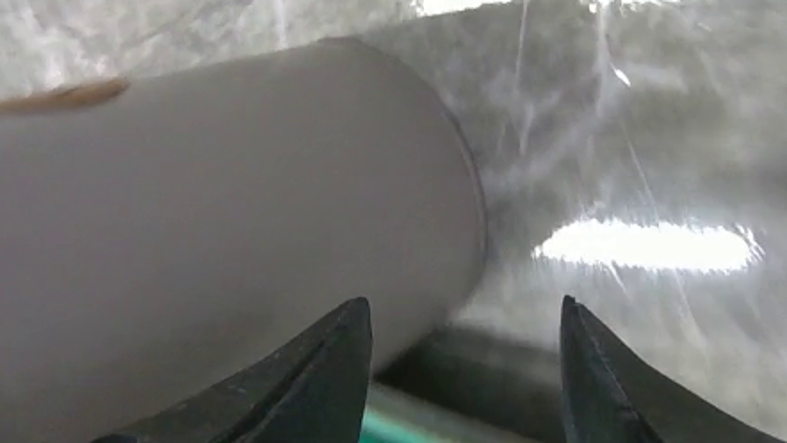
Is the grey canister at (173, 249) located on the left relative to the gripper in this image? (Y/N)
Y
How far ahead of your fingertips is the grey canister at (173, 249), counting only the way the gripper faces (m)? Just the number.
0.005
